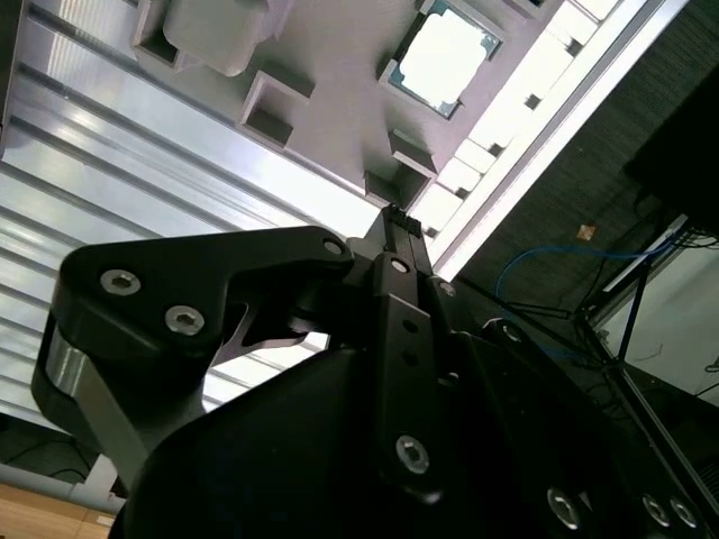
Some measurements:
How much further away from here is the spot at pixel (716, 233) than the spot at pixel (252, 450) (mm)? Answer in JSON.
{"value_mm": 813}
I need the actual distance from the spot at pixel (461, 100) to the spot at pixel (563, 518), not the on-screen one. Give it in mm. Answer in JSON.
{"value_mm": 278}
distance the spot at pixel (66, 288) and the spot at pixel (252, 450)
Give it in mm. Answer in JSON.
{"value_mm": 41}
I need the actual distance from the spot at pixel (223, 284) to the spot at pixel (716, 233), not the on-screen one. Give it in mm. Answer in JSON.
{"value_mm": 1083}
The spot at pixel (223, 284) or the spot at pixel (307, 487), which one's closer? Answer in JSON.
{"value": "spot at pixel (307, 487)"}
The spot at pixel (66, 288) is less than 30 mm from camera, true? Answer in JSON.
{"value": false}
